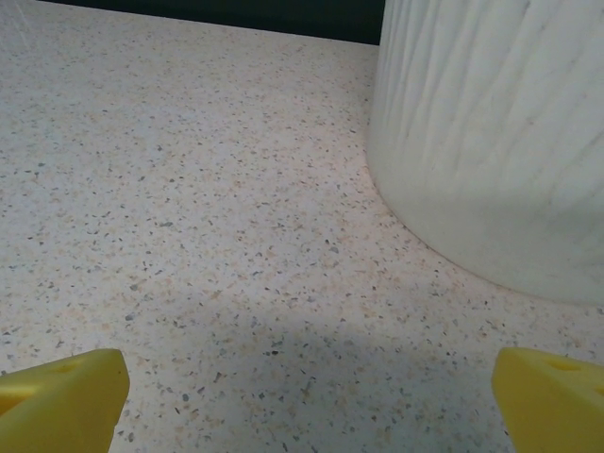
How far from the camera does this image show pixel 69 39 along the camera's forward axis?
0.367 meters

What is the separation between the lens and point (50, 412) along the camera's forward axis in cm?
6.7

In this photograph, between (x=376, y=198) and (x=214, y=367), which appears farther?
(x=376, y=198)

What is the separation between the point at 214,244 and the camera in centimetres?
21.3

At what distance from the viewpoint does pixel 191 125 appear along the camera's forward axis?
284mm

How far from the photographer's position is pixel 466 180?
0.172 m

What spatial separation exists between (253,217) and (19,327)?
13.0cm

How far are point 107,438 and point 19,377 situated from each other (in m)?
0.025

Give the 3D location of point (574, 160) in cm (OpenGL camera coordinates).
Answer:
(10.0, 2.6, -13.5)

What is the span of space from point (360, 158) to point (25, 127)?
9.89 inches

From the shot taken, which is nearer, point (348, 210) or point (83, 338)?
point (83, 338)

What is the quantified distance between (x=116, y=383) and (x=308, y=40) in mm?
387

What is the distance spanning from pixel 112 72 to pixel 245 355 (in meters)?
0.294

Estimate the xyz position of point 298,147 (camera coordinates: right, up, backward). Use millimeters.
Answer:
(-3, 61, -273)

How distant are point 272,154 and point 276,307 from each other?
0.123m

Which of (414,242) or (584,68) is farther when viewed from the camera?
(414,242)

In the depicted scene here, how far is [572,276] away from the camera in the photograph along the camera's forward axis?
0.178 meters

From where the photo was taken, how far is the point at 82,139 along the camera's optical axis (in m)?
0.269

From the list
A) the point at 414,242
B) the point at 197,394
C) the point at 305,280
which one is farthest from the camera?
the point at 414,242

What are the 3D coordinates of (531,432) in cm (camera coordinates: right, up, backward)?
(4.9, -4.4, -7.9)

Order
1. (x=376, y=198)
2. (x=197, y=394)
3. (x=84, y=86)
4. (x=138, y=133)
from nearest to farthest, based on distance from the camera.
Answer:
(x=197, y=394), (x=376, y=198), (x=138, y=133), (x=84, y=86)

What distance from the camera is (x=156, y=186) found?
24.1 centimetres

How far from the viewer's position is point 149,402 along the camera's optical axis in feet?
0.517
